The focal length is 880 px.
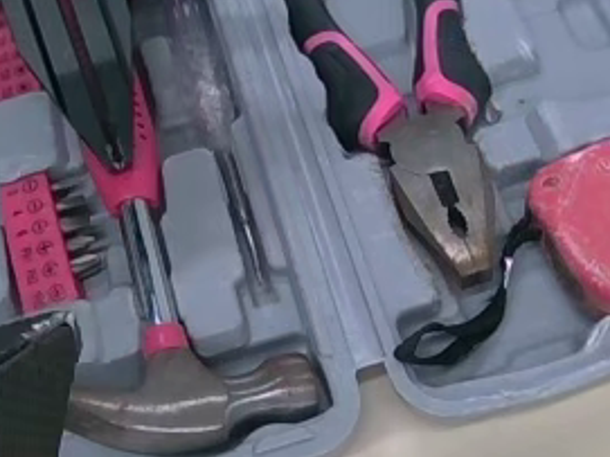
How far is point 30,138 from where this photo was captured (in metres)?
0.27

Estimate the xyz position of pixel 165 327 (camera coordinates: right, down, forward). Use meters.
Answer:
(-0.037, 0.027, 0.238)

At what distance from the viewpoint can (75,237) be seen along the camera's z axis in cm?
26.0

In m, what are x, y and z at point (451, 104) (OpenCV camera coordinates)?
(0.043, -0.036, 0.264)

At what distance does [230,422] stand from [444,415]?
5.4 centimetres

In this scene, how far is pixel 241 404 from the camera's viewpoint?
22.9 centimetres

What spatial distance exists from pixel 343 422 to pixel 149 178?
0.09 m

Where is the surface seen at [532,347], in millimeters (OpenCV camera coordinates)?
(60, 32, 233)

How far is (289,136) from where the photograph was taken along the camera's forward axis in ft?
0.87

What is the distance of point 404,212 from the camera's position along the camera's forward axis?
0.25m

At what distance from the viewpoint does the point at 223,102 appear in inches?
10.93

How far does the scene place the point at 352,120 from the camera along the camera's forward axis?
0.27 metres

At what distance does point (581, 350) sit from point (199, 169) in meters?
0.12

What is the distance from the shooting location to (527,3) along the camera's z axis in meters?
0.29

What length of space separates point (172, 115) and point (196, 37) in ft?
0.10

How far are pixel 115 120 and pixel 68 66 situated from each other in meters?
0.02

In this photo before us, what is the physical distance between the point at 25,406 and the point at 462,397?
154mm

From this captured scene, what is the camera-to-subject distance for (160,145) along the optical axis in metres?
0.28
